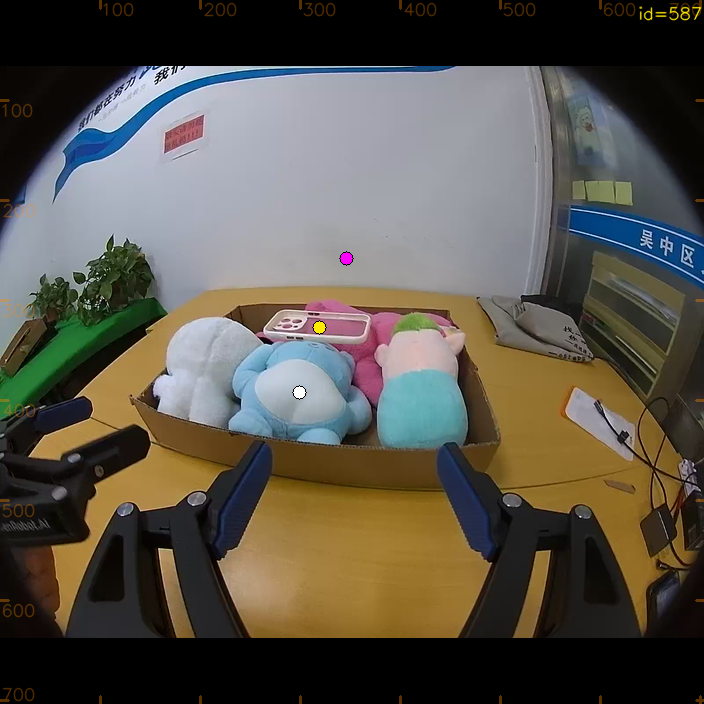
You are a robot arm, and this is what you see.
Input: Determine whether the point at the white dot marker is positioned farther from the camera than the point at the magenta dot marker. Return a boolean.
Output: False
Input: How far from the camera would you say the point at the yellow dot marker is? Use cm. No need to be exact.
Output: 40 centimeters.
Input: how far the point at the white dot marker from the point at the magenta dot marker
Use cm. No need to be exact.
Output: 75 centimeters.
